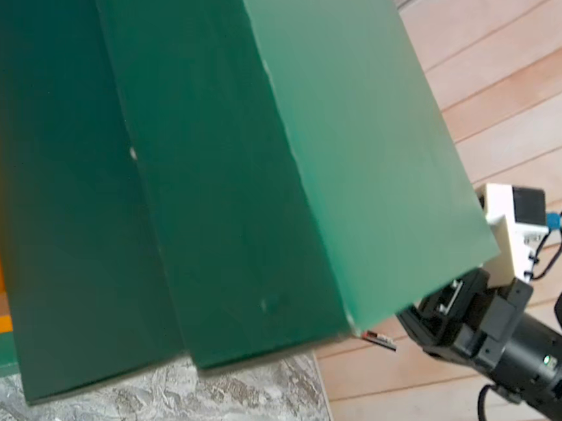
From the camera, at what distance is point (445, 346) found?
0.334 metres

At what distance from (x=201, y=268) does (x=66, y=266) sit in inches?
2.39

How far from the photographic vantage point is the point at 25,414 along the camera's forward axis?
345mm

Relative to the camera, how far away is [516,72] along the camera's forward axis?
28.40 inches

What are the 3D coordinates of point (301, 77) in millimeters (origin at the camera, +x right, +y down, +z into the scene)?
(4, -28, 99)

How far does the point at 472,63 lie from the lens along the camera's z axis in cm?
75.2

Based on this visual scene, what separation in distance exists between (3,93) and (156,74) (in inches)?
3.59

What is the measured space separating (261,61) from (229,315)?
4.8 cm

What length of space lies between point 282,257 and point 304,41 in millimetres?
53

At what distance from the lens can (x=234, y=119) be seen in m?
0.089

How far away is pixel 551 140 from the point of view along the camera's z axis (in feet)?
2.281

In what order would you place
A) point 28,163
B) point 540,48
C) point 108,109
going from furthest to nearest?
point 540,48 > point 28,163 > point 108,109

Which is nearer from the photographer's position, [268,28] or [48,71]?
[268,28]

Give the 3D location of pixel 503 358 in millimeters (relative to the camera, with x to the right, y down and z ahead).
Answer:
(154, 99, 343)

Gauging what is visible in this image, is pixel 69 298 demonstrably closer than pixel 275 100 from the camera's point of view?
No

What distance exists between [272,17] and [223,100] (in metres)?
0.022

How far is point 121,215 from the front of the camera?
0.112 meters

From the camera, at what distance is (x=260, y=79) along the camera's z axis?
8.6cm

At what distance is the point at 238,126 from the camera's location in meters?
0.089

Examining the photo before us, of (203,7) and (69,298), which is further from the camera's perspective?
(69,298)

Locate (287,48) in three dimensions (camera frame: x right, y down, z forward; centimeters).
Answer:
(0.1, -3.4, 9.8)

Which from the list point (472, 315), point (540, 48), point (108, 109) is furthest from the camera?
point (540, 48)

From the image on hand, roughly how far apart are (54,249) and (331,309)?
9.7 cm
